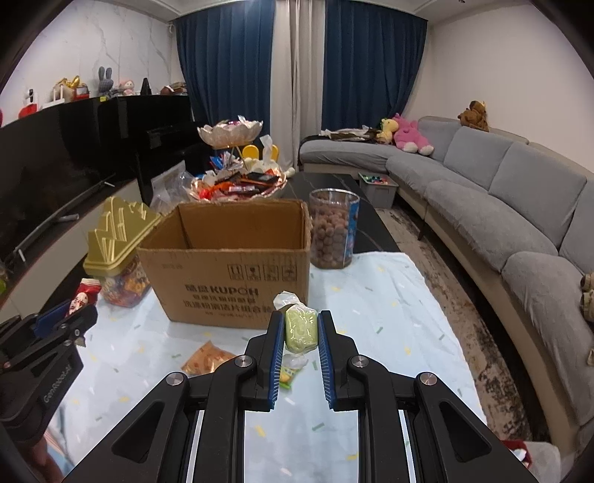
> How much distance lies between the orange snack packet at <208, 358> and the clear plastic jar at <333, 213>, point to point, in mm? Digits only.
306
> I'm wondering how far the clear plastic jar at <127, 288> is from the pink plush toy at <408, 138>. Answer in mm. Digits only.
2423
